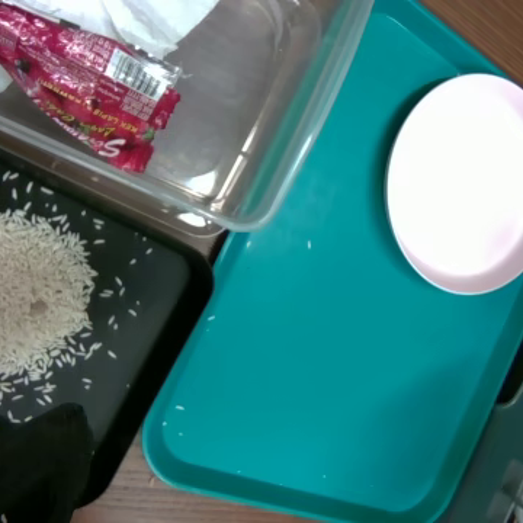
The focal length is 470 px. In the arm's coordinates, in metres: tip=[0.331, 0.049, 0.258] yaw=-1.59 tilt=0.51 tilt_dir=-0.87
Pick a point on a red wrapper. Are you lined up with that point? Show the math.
Red wrapper: at (102, 89)
Spot straight below the gripper: (173, 264)
Error right in the image ≈ -0.041 m
Error up in the image ≈ 0.108 m
Image right, in the arm's axes = (cos(yaw), sin(yaw)) = (cos(-1.59), sin(-1.59)) = (-0.019, -1.000)
Image up, in the arm's axes = (-sin(yaw), cos(yaw)) = (1.000, -0.019)
Move = error right × image right + error up × image up = -0.041 × (-0.019, -1.000) + 0.108 × (1.000, -0.019) = (0.109, 0.039) m
New position = tip + move = (0.331, 0.049) + (0.109, 0.039) = (0.440, 0.088) m
Distance to move = √(0.109² + 0.039²) = 0.116 m
Lined up (within 0.02 m)? 0.116 ≥ 0.02, so no
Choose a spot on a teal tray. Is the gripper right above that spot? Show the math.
Teal tray: at (314, 422)
Spot straight below the gripper: (173, 264)
Error right in the image ≈ 0.112 m
Error up in the image ≈ -0.140 m
Image right, in the arm's axes = (cos(yaw), sin(yaw)) = (cos(-1.59), sin(-1.59)) = (-0.019, -1.000)
Image up, in the arm's axes = (-sin(yaw), cos(yaw)) = (1.000, -0.019)
Move = error right × image right + error up × image up = 0.112 × (-0.019, -1.000) + (-0.140) × (1.000, -0.019) = (-0.142, -0.109) m
New position = tip + move = (0.331, 0.049) + (-0.142, -0.109) = (0.189, -0.060) m
Distance to move = √((-0.142)² + (-0.109)²) = 0.179 m
Lined up (within 0.02 m)? 0.179 ≥ 0.02, so no
